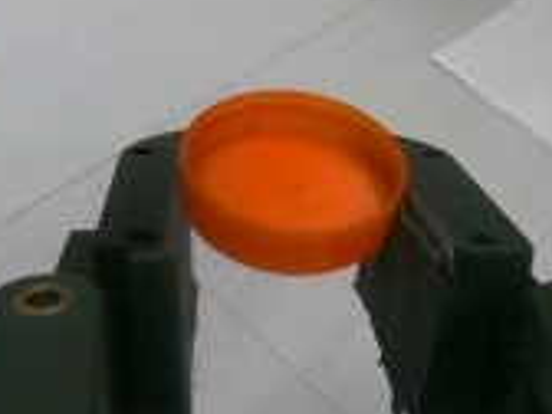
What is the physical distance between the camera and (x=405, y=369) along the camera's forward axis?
9.4 centimetres

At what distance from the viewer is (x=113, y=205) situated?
0.296 ft

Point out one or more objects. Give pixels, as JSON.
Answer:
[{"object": "cap", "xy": [290, 188]}]

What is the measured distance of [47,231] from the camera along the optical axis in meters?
0.170

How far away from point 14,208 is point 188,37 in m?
0.079

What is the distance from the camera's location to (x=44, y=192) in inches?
7.00

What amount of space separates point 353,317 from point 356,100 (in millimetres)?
72

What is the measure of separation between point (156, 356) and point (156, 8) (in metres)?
0.166

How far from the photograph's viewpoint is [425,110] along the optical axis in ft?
0.690

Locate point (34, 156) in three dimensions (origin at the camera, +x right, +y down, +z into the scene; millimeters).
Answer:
(-63, -13, 185)

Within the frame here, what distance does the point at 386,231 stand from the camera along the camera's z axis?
0.099 m

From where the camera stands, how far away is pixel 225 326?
0.524 feet

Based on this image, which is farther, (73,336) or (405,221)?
(405,221)

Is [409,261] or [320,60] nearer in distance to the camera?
[409,261]

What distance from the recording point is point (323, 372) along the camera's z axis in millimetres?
155

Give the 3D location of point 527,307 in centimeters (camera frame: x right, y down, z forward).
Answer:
(2.8, 1.1, 8.1)

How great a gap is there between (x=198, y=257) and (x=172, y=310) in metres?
0.089

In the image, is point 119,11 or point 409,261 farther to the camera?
point 119,11
